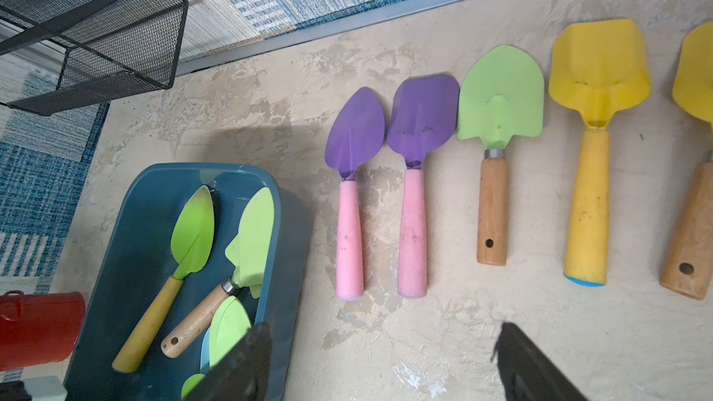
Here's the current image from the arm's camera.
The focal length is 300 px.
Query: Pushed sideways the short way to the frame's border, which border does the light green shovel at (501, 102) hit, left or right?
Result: right
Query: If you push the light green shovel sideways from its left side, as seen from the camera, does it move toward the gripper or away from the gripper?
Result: away from the gripper
